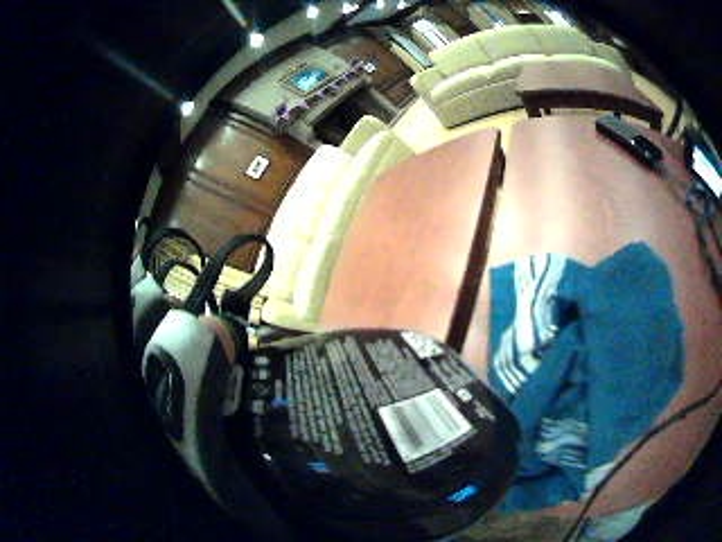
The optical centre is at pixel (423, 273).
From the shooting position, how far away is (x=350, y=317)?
42.7 cm

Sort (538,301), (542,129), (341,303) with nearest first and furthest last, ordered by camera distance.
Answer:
(538,301), (542,129), (341,303)

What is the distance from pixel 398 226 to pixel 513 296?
0.307 meters

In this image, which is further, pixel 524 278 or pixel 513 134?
pixel 513 134

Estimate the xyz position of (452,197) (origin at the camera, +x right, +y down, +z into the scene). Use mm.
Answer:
(58, -153, 351)

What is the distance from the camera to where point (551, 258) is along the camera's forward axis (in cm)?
19.4

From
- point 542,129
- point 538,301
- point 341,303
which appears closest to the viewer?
point 538,301

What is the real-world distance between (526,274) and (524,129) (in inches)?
13.83

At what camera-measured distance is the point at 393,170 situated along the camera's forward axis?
576 mm

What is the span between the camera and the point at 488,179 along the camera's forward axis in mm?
314

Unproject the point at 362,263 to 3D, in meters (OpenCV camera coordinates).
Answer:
(-0.163, -0.027, 0.475)

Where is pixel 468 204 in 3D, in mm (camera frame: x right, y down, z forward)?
(82, -127, 320)

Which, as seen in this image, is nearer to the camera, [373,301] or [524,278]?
[524,278]

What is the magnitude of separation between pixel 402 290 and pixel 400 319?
0.182ft

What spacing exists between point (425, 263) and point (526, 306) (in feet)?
0.625

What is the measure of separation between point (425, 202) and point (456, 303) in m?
0.243

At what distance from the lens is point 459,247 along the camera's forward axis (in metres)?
0.300

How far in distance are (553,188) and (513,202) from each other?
0.075 metres

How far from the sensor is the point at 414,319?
307 mm

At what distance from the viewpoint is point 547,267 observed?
0.194 metres

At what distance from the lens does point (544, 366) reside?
0.150 m

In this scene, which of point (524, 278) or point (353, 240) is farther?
point (353, 240)

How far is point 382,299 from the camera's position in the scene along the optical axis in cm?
37.4
